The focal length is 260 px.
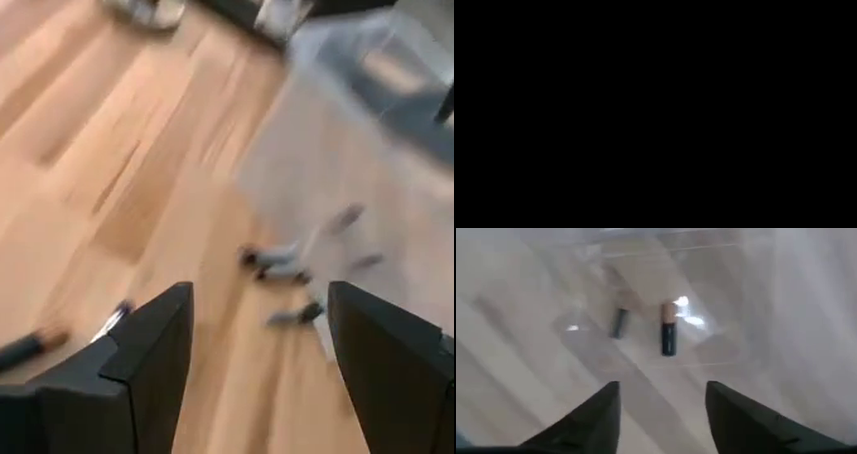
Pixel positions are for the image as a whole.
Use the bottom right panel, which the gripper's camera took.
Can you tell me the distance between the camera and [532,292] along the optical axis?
0.245 metres

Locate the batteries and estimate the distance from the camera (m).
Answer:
[667,339], 0.260 m

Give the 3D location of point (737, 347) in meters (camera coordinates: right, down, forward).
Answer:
(0.081, 0.007, 0.267)

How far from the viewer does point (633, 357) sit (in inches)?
10.60

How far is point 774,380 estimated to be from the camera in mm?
281

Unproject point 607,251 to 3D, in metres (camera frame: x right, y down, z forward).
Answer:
(-0.044, -0.080, 0.234)

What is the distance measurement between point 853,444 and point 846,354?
12.0 centimetres

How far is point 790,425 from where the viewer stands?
7.0cm

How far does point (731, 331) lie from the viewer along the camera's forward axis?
0.858 feet

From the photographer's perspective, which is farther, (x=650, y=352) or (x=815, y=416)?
(x=815, y=416)

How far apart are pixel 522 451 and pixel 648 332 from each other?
22.9 cm

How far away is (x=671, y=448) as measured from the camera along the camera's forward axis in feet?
1.020

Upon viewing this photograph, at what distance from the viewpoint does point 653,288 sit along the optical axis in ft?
0.807

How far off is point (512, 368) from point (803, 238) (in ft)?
1.005

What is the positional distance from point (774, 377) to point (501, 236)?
0.977 feet

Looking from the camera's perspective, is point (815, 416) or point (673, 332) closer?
point (673, 332)

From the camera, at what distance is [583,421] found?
2.67 inches

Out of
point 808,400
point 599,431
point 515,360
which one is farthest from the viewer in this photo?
point 808,400
